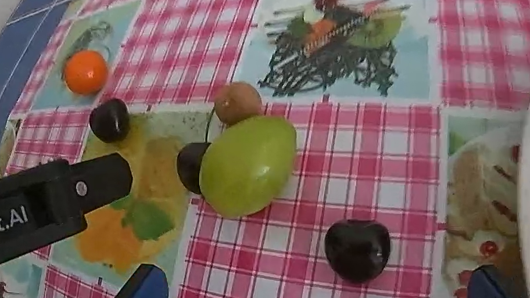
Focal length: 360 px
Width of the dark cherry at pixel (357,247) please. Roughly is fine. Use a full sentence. The dark cherry at pixel (357,247) has a width of 3 cm.
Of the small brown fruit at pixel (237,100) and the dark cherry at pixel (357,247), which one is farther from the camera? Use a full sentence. Comparing how far the dark cherry at pixel (357,247) and the small brown fruit at pixel (237,100) are from the camera, the farther is the small brown fruit.
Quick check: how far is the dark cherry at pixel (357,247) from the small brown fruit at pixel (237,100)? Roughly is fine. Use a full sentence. Going straight from the dark cherry at pixel (357,247) to the small brown fruit at pixel (237,100) covers 10 cm.
